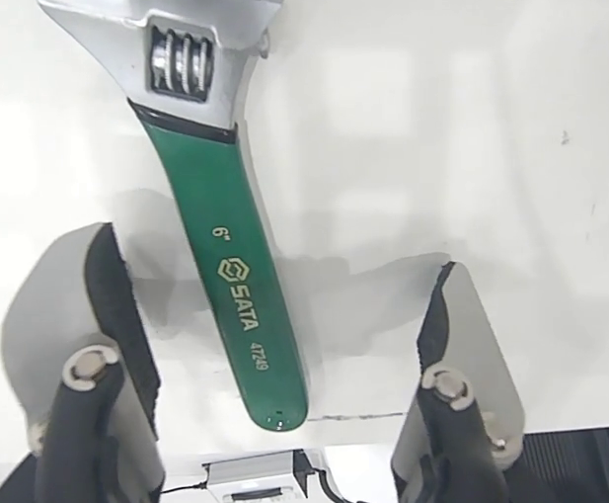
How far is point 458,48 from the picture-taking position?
95mm

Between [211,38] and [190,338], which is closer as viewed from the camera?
[211,38]

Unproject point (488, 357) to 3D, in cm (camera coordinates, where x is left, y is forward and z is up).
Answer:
(-3.9, 10.1, -2.2)

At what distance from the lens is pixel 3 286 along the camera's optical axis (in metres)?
0.126

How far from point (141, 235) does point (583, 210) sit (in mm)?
110

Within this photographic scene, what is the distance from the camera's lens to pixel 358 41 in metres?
0.094

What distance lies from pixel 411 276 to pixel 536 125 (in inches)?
1.83

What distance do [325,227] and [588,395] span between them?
11.3cm

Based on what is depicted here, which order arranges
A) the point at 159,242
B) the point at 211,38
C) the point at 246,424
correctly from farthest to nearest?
the point at 246,424 → the point at 159,242 → the point at 211,38

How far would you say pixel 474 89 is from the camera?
0.329 ft

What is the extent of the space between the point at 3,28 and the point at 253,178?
5.9cm

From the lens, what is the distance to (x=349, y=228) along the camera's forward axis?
11.9cm

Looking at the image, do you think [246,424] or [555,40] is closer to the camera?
[555,40]

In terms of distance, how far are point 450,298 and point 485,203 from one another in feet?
0.081

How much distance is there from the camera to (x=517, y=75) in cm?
9.9

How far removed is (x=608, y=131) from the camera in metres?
0.106

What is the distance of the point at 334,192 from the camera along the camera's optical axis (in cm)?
11.3

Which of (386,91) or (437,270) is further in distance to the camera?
(437,270)

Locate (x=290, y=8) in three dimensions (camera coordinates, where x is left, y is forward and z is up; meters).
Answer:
(0.003, 0.090, 0.046)

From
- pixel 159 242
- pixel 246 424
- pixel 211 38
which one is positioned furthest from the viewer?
pixel 246 424

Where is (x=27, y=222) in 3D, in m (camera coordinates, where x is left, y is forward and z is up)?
(0.070, 0.114, 0.007)

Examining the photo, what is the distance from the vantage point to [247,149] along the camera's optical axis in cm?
10.6

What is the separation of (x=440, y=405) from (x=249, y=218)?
0.056 m
